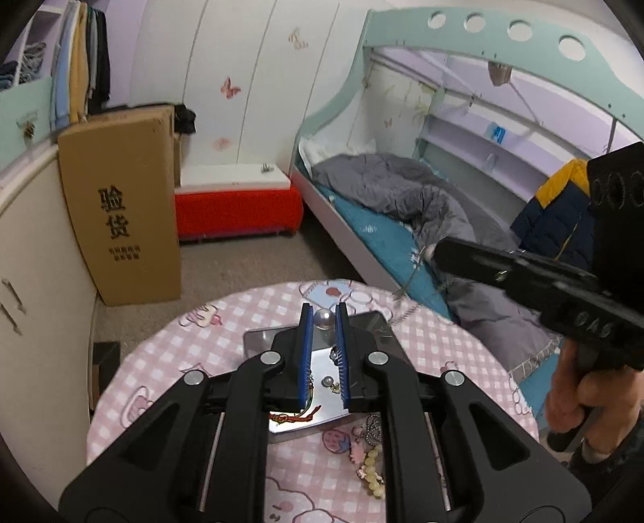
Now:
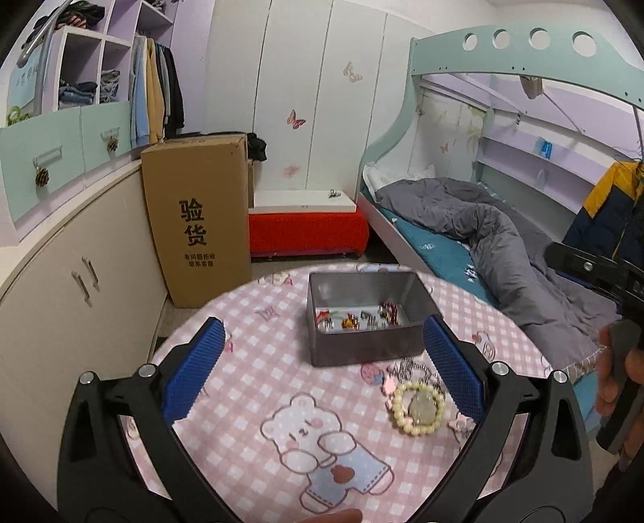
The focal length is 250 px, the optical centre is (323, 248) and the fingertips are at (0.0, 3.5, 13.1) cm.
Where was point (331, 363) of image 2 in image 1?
[288, 438]
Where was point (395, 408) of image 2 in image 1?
[369, 479]
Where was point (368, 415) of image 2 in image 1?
[340, 488]
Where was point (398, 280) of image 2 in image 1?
[357, 322]
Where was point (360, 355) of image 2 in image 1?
[319, 426]
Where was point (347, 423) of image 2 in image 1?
[319, 500]
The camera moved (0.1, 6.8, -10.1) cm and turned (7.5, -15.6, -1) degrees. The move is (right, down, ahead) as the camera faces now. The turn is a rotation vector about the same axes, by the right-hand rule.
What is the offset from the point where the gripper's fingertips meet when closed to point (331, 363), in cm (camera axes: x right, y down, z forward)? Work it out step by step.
In image 1: (288, 438)
Lens distortion: too large to triangulate
Depth ~ 25.6 cm
Right of the camera ~ 0.9 cm
Down from the camera ~ 12.8 cm
Offset = (right, down, depth) - fingertips = (0.9, 12.8, 25.6) - (0.0, 3.5, 13.1) = (0.9, 9.3, 12.5) cm
If I closed now, would that point be between the fingertips? no
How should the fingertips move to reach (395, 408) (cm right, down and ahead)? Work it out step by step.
In image 1: (369, 479)
Lens distortion: too large to triangulate
Depth ~ 20.5 cm
Right of the camera ~ 7.2 cm
Down from the camera ~ 16.1 cm
Offset = (right, down, depth) - fingertips = (7.2, 16.1, 20.5) - (0.0, 3.5, 13.1) = (7.2, 12.6, 7.4) cm
If I closed now, would that point be between the fingertips? no
